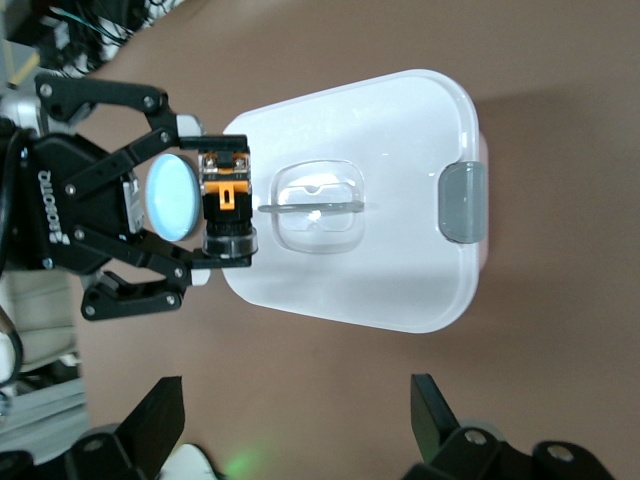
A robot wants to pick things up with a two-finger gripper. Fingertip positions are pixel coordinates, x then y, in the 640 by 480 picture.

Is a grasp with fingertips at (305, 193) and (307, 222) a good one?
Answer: Yes

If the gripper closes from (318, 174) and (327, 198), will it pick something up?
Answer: No

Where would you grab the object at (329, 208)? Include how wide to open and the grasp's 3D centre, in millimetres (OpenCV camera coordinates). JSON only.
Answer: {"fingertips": [[304, 193], [305, 221]], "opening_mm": 30, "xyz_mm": [-18, -36, 419]}

